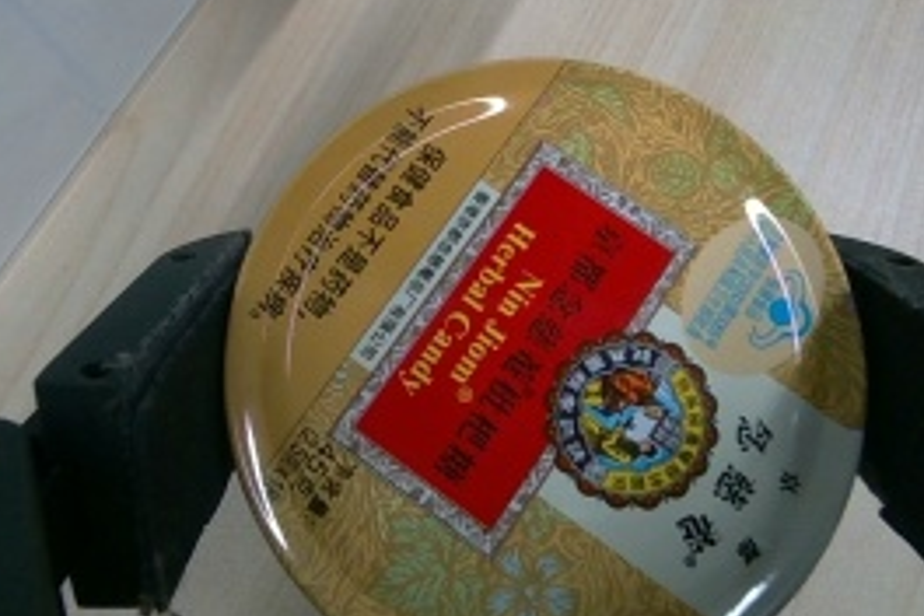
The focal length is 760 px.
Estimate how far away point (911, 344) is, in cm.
7.9
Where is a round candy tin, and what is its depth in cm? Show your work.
Position in the image: (547, 362)
Edges: (229, 353), (859, 353)
Apparent size = 859 - 229 = 630 px
Physical size ≈ 6.5 cm
Depth = focal length × physical size / apparent size = 760 × 6.5 / 630 = 7.8 cm
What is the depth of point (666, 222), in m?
0.079
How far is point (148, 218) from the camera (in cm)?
15.4
